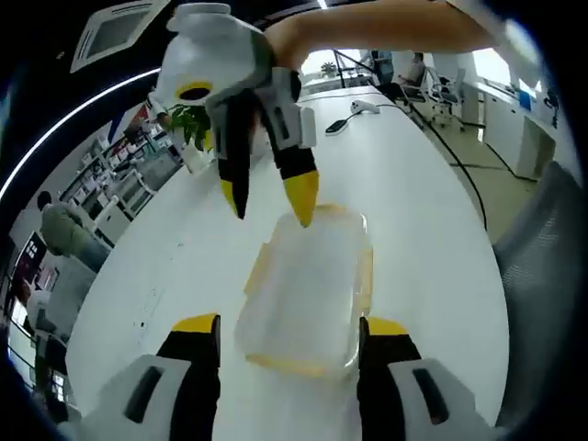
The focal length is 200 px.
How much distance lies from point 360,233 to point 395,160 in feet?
0.756

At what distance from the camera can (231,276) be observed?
0.297 m

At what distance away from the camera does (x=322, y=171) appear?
42.5 cm

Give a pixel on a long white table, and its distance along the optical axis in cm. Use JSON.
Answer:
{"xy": [432, 230], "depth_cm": 23.0}

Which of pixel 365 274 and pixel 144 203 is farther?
pixel 144 203

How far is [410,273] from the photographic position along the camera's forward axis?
0.672 ft

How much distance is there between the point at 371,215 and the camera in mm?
291

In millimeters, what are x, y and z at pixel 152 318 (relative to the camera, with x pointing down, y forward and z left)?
(176, 278, 268)

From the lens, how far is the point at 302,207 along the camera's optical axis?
15.3 centimetres

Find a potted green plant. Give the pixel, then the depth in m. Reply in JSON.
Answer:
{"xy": [191, 124], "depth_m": 0.459}

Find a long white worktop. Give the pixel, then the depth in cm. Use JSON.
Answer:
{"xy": [423, 211], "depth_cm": 25.7}

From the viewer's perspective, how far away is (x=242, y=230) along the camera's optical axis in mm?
370

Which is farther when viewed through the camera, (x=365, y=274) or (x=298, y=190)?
(x=365, y=274)

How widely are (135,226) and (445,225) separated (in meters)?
1.029

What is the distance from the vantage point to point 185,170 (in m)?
0.921

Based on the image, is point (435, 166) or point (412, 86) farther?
point (412, 86)

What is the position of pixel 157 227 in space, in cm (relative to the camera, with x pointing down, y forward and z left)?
(-0.2, 54.0, 44.3)

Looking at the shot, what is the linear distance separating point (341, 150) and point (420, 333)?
45.2cm

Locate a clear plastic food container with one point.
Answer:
(308, 289)

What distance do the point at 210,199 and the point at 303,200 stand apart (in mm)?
438

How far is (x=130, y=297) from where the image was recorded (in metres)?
0.343
